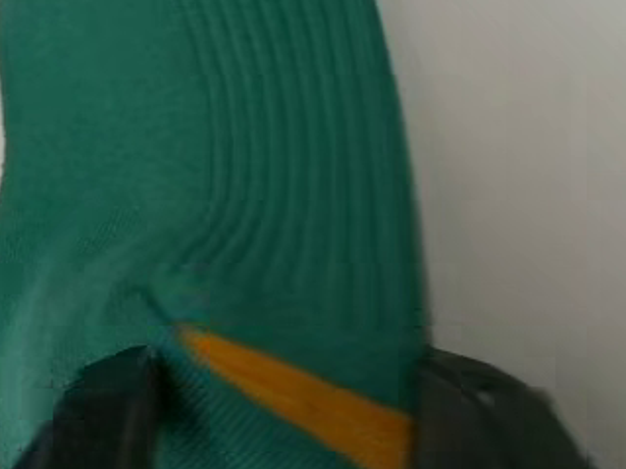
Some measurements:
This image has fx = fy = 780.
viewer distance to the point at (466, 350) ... 103 mm
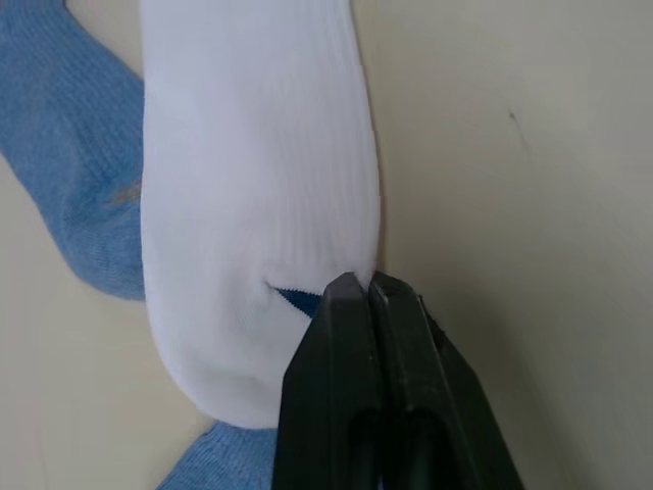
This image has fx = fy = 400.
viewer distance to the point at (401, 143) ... 92 mm
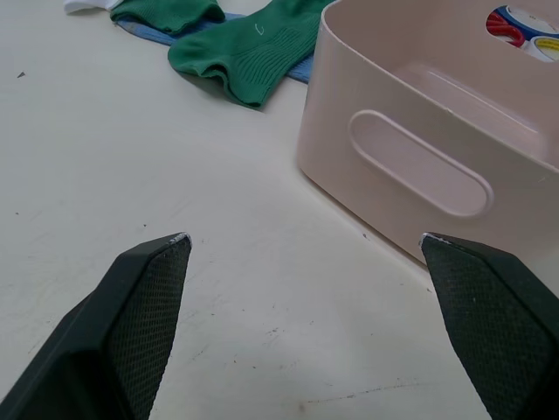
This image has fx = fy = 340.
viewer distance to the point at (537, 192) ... 132 mm
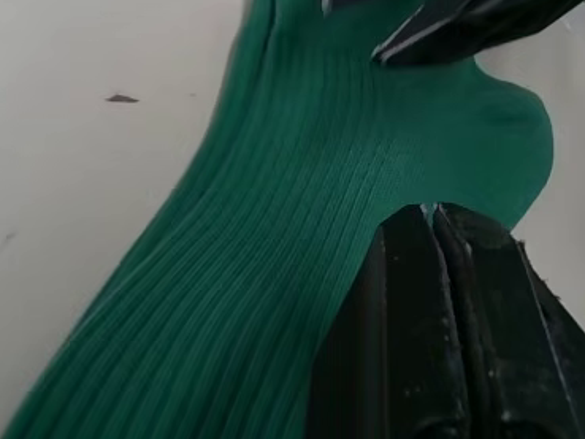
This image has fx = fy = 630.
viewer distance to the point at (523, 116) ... 205 mm
